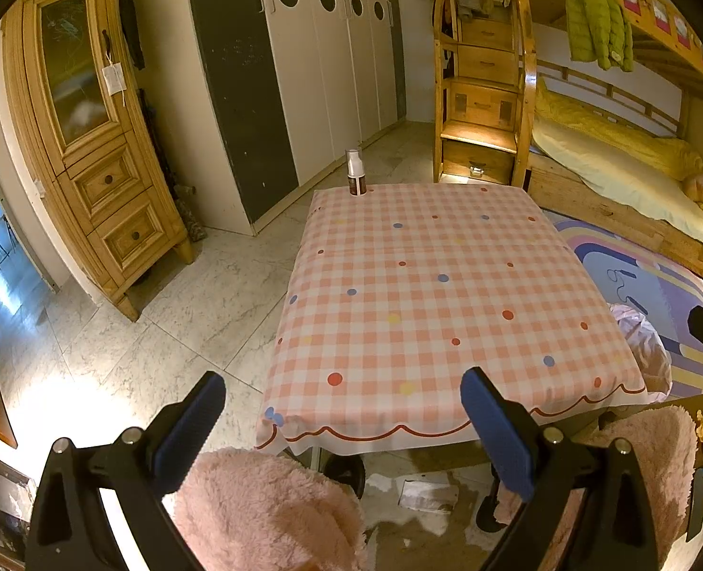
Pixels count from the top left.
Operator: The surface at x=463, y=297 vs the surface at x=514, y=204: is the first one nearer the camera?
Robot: yep
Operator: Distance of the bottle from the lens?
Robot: 525mm
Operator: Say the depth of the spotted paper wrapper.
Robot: not in frame
